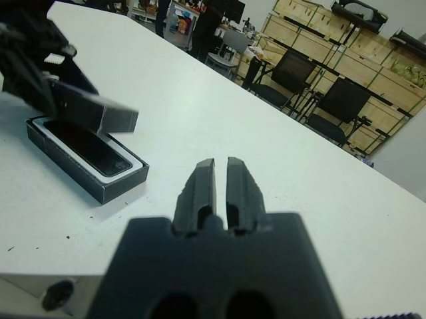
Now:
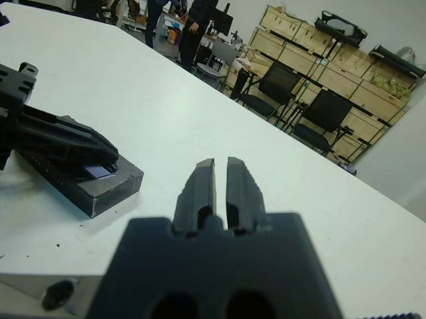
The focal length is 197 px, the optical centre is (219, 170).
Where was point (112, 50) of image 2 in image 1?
[122, 40]
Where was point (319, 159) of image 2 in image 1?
[333, 151]
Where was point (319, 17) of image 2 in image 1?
[336, 1]
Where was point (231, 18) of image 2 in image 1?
[243, 4]
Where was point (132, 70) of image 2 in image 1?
[143, 60]
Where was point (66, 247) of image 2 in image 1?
[76, 239]
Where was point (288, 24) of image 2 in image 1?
[303, 9]
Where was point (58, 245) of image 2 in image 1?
[68, 237]
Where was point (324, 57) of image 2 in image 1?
[341, 43]
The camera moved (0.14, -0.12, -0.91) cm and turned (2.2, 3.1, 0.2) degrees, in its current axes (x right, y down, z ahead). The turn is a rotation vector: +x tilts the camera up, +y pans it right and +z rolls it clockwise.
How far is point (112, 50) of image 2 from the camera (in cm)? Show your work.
In image 1: (122, 40)
Lens distortion: small
Corrected for the turn = (122, 40) rotated by (-2.2, -3.1, -0.2) degrees = (111, 47)
Disparity in y = 47 - 50 = -3 px, too small to triangulate
Depth by eye ≈ 53.5 cm
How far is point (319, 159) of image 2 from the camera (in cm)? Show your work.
In image 1: (333, 151)
Lens distortion: small
Corrected for the turn = (333, 151) rotated by (-2.2, -3.1, -0.2) degrees = (319, 159)
Disparity in x = 319 - 319 = 0 px, too small to triangulate
Depth by eye ≈ 55.9 cm
